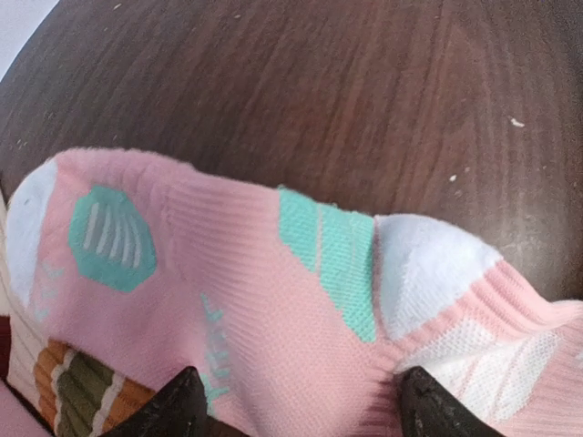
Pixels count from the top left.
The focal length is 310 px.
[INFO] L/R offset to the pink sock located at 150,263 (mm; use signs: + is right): -57
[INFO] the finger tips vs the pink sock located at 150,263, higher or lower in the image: lower
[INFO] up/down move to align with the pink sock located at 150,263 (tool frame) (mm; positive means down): -31
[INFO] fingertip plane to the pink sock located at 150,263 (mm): 27
